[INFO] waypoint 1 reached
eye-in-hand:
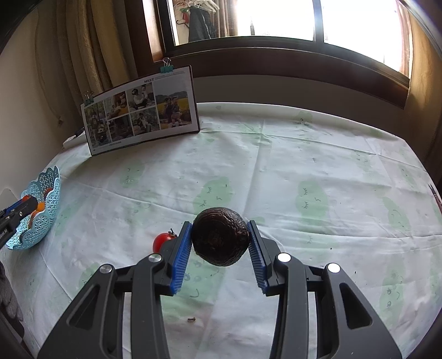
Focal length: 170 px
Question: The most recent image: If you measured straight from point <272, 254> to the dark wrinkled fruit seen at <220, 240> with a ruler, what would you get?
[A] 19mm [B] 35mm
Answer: [B]

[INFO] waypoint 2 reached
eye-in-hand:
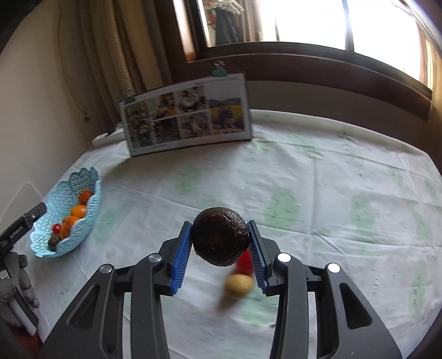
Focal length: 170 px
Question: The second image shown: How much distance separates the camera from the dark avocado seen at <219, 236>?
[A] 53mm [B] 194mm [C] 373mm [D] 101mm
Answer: [D]

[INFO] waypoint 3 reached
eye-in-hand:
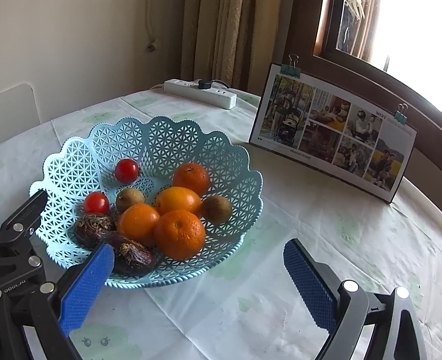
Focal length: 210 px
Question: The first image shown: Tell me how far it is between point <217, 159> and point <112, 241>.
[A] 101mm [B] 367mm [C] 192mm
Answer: [C]

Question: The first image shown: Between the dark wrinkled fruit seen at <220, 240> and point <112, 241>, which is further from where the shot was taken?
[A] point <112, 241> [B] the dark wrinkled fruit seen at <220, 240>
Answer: [A]

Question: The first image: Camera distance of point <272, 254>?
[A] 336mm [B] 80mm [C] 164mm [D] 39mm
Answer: [B]

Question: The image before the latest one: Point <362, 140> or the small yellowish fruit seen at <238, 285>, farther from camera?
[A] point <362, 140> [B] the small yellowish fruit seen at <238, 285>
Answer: [A]

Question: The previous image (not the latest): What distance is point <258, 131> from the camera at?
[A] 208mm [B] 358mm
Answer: [B]

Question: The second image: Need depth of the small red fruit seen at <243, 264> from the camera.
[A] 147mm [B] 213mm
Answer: [A]

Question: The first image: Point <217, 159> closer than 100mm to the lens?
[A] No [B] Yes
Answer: [A]

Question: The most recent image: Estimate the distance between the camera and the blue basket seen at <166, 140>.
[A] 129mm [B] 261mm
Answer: [B]

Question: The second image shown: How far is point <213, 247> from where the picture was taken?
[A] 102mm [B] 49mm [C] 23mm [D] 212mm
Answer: [A]

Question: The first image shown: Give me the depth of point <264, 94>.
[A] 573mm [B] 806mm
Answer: [A]

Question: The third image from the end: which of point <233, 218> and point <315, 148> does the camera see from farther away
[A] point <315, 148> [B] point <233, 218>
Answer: [A]

